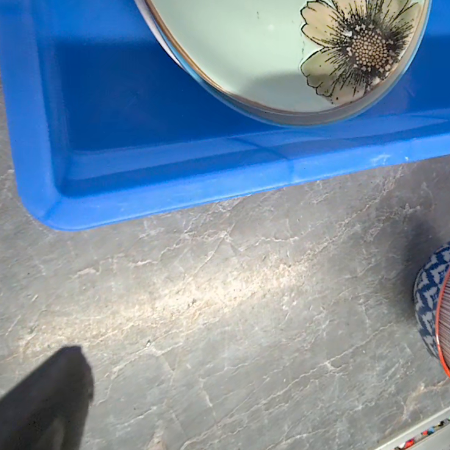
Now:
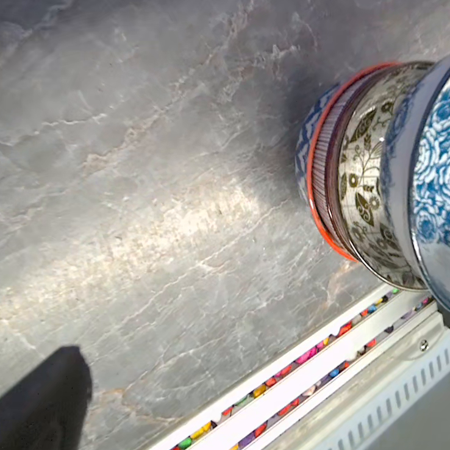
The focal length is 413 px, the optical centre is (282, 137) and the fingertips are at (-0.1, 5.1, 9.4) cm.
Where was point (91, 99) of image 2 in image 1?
[292, 225]
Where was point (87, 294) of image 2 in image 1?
[253, 370]
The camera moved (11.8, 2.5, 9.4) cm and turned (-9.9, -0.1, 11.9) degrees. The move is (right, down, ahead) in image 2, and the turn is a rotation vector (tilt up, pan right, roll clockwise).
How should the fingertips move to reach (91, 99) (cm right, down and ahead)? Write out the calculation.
Match in image 1: (292, 225)
Lens distortion: small
Without the rotation = (292, 225) rotated by (9.9, 0.1, -11.9) degrees = (303, 149)
Disparity in x = 303 - 91 = 212 px
Pixels from centre = 303 - 282 = 21 px
Depth = (focal length * move right - pixels from centre * move ahead) / disparity = (413 * 11.8 - 21 * 9.4) / 212 = (4873.4 - 197.4) / 212 = 4676 / 212 = 22.1 cm
Right of the camera = (x - centre x) * depth / focal length = (91 - 282) * 22.1 / 413 = -10.2 cm
Down from the camera = (y - centre y) * depth / focal length = (99 - 137) * 22.1 / 413 = -2.0 cm
Offset = (right, down, depth) - fingertips = (-10.2, -2.0, 22.1) - (-0.1, 5.1, 9.4) = (-10.1, -7.1, 12.7) cm
Between the fingers? no
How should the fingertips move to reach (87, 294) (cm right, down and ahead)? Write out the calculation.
Match in image 1: (253, 370)
Lens distortion: small
Without the rotation = (253, 370) rotated by (9.9, 0.1, -11.9) degrees = (294, 285)
Disparity in x = 294 - 87 = 207 px
Pixels from centre = 294 - 282 = 12 px
Depth = (focal length * move right - pixels from centre * move ahead) / disparity = (413 * 11.8 - 12 * 9.4) / 207 = (4873.4 - 112.8) / 207 = 4760.6 / 207 = 23.0 cm
Right of the camera ≈ -10.9 cm
Down from the camera ≈ 8.2 cm
Offset = (right, down, depth) - fingertips = (-10.9, 8.2, 23.0) - (-0.1, 5.1, 9.4) = (-10.8, 3.1, 13.6) cm
Between the fingers? no
